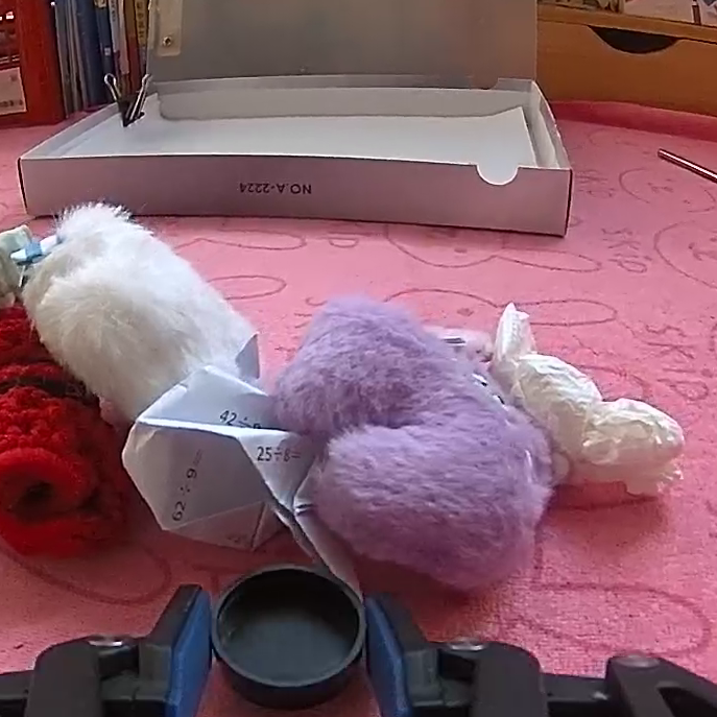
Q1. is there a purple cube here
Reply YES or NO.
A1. NO.

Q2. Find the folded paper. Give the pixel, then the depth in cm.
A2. (213,467), 17.9 cm

